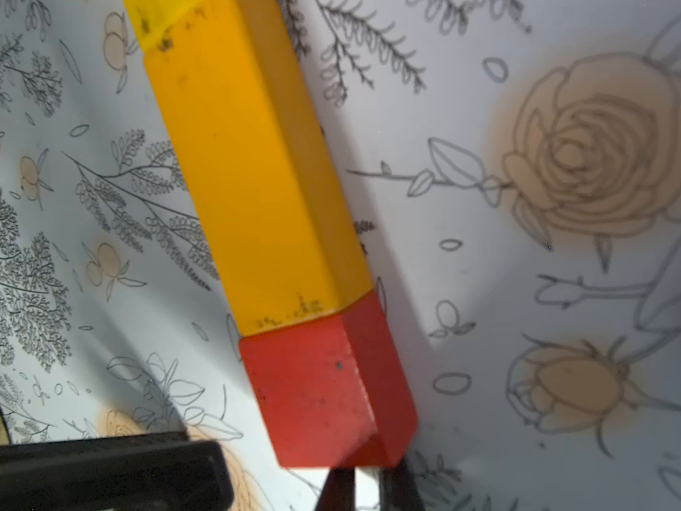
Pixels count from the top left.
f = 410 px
- In the actual world, point [293, 259] is how far from point [656, 248]? In inches, please. Digits only.
= 2.4
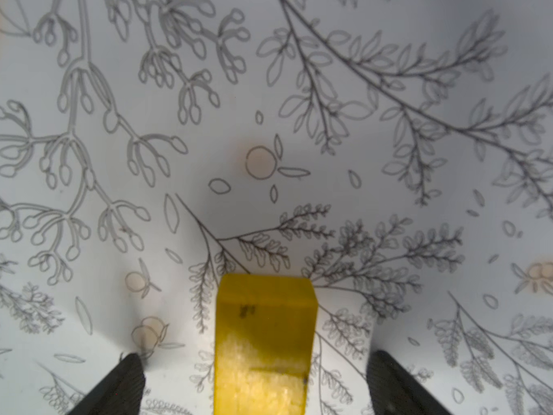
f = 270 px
- In the actual world, point [28, 209] is how far from point [447, 316]? In inches, please. Digits only.
= 5.4
